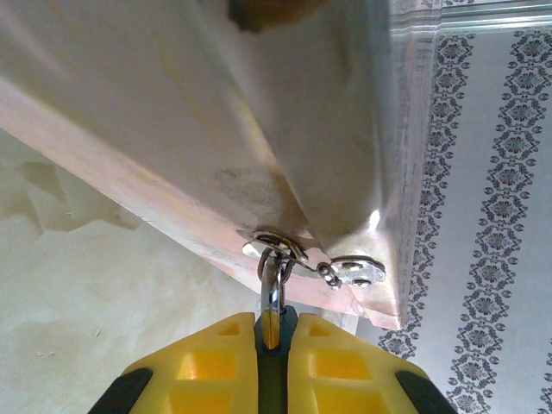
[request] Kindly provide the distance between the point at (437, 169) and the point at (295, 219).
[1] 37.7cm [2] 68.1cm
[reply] [2] 68.1cm
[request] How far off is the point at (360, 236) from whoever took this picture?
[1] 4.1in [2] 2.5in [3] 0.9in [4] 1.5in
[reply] [2] 2.5in
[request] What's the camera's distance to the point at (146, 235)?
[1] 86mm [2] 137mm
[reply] [2] 137mm
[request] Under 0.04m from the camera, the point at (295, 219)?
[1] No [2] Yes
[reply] [1] No
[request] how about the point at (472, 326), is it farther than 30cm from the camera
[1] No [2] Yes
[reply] [2] Yes
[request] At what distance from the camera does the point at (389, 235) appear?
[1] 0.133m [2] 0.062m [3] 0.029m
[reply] [2] 0.062m
